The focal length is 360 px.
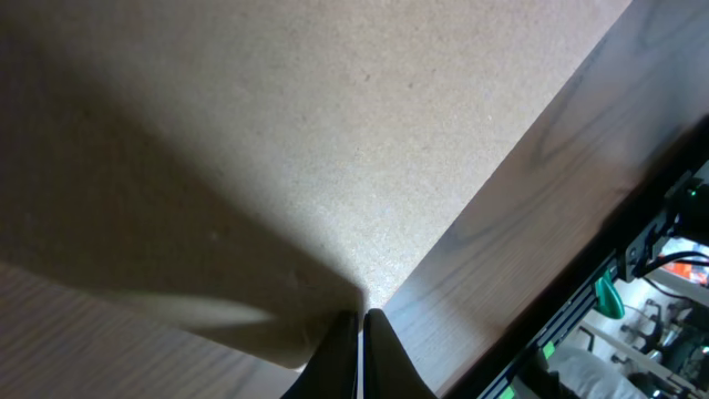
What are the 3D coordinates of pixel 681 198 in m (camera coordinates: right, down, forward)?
(0.345, -0.001, 0.379)

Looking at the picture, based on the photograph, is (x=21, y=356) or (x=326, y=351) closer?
(x=326, y=351)

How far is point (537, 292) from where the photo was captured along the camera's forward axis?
1.175 feet

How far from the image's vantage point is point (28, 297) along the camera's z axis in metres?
0.143

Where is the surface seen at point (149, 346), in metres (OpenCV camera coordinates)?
(-0.103, 0.072, 0.176)

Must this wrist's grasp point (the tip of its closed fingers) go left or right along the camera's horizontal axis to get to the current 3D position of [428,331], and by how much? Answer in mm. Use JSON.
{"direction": "right", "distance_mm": 58}

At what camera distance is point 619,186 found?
0.367 metres

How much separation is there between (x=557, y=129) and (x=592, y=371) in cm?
116.2

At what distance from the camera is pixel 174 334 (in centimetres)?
18.1

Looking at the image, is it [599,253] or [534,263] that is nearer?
[534,263]

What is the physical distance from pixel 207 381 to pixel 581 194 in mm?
339

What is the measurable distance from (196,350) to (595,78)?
33.9 centimetres

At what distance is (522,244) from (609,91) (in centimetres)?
14.7

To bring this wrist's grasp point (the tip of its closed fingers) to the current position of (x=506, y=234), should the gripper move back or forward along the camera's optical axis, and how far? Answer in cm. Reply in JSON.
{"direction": "forward", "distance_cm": 20.0}

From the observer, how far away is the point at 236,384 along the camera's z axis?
21.1cm

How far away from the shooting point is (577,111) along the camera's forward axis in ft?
0.936

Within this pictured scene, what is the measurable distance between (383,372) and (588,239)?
1.288 ft

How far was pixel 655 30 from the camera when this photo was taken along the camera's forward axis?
30.0cm

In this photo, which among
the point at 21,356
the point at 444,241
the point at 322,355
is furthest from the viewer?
the point at 444,241

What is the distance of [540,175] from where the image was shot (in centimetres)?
28.9

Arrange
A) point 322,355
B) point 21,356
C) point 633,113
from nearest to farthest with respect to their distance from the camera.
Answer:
point 322,355, point 21,356, point 633,113

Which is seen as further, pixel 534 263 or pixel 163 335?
pixel 534 263

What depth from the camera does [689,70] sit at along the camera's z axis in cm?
35.4

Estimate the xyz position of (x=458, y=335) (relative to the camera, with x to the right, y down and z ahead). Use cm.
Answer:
(8.7, 11.7, 31.2)

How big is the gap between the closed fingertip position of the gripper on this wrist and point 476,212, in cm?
19.4

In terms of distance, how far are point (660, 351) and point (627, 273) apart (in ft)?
13.693

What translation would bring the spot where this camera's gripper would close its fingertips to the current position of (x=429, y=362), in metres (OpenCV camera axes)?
(0.062, 0.105, 0.210)
